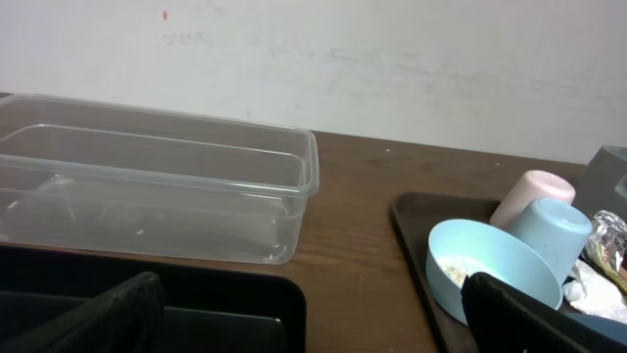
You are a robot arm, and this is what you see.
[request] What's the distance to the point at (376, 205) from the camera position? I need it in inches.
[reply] 17.1 inches
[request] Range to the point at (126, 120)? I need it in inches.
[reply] 14.2 inches
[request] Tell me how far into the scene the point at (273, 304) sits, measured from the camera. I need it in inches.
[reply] 10.1 inches
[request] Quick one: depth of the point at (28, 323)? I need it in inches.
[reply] 9.0 inches
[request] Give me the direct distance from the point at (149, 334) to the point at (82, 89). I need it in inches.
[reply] 24.8 inches
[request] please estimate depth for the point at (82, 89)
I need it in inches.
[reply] 21.9 inches
